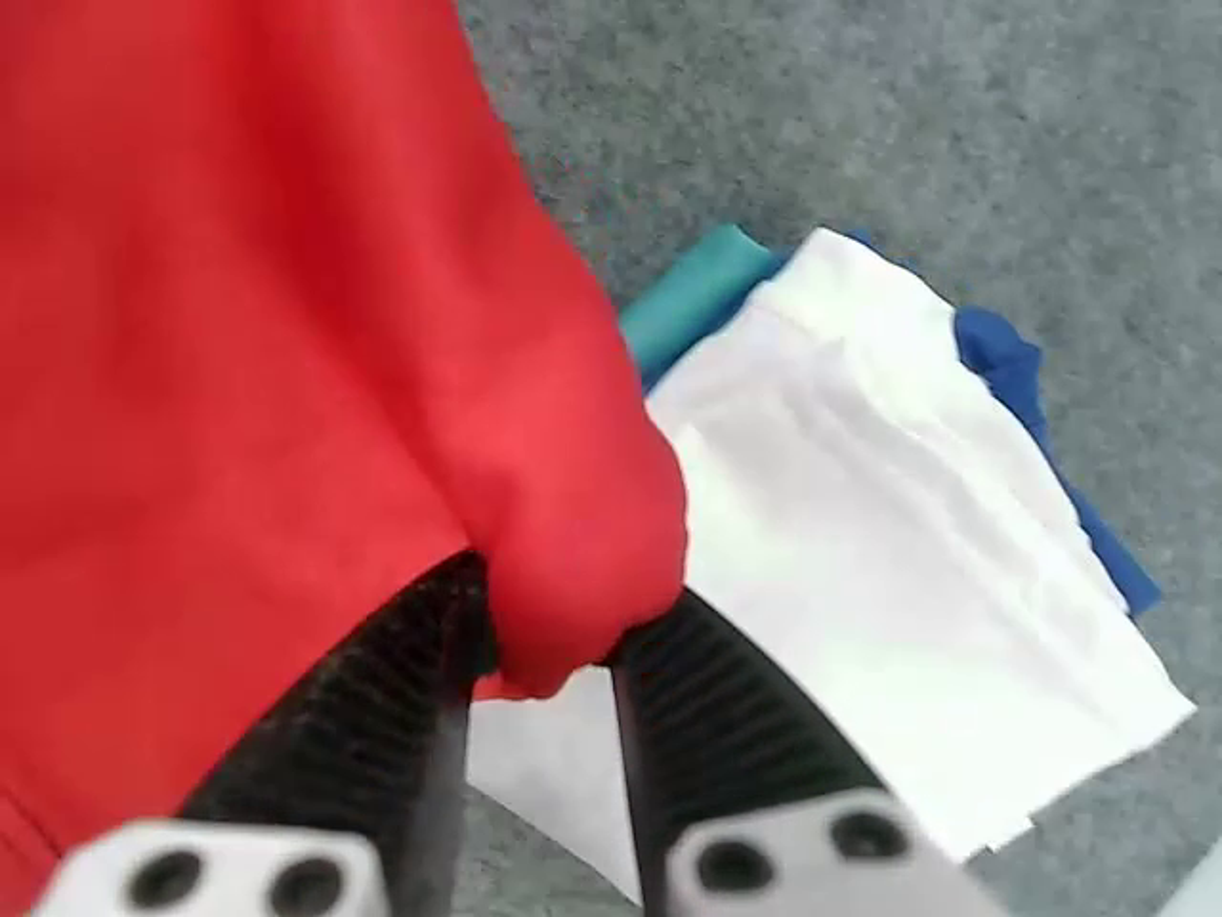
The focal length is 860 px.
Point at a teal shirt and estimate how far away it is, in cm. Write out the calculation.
Location: (694, 291)
Opposite edges: (667, 270), (718, 326)
Span in the image = sqrt((718 - 667)**2 + (326 - 270)**2) = 76 px
Actual span ~ 2.1 cm
Depth = focal length * actual span / span in the image = 860 * 2.1 / 76 = 23.8 cm
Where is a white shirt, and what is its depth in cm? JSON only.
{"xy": [900, 575], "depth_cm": 23.0}
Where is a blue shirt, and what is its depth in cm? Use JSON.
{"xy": [1003, 354], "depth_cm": 23.6}
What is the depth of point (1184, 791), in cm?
37.3
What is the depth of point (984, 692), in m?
0.232
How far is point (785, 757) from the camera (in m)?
0.090
